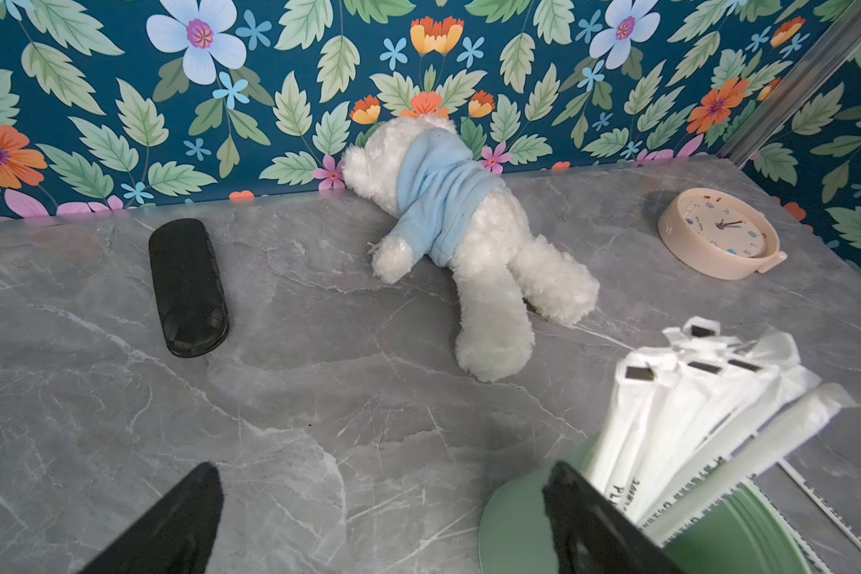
State the lateral offset of the black case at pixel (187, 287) with respect to the gripper tips.
a. left: 20.2 cm b. right: 20.2 cm
Answer: a. left: 20.2 cm
How deep is the black case relative to the fingertips, in the gripper's pointing direction?
a. 39.5 cm b. 25.5 cm c. 61.2 cm
Answer: b. 25.5 cm
